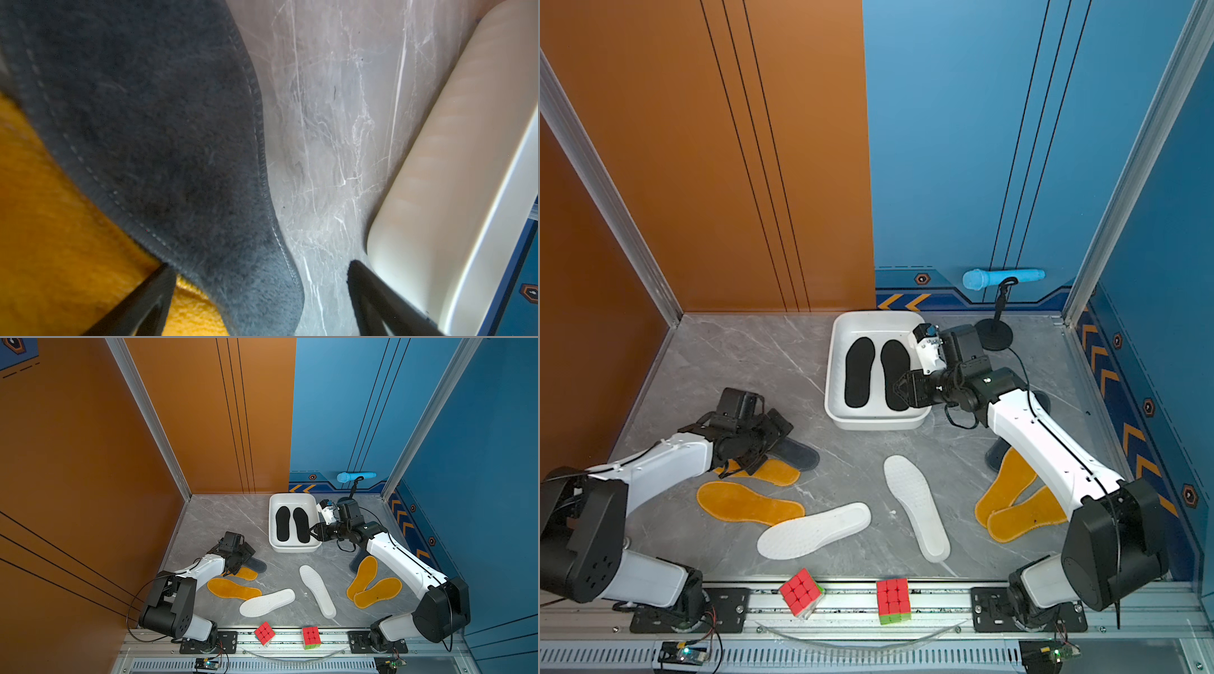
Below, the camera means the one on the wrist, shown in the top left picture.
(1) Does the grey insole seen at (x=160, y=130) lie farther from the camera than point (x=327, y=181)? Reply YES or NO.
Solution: NO
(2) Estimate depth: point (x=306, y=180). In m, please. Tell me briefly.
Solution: The depth of point (x=306, y=180) is 0.136 metres.
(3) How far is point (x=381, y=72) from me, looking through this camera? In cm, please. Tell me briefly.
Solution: The depth of point (x=381, y=72) is 15.4 centimetres.
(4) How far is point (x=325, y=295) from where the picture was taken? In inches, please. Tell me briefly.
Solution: Point (x=325, y=295) is at a depth of 7.0 inches.
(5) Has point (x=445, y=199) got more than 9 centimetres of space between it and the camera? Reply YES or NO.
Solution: YES
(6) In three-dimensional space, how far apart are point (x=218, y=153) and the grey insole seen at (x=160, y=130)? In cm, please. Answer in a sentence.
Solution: The vector from point (x=218, y=153) to the grey insole seen at (x=160, y=130) has a length of 2.7 centimetres.
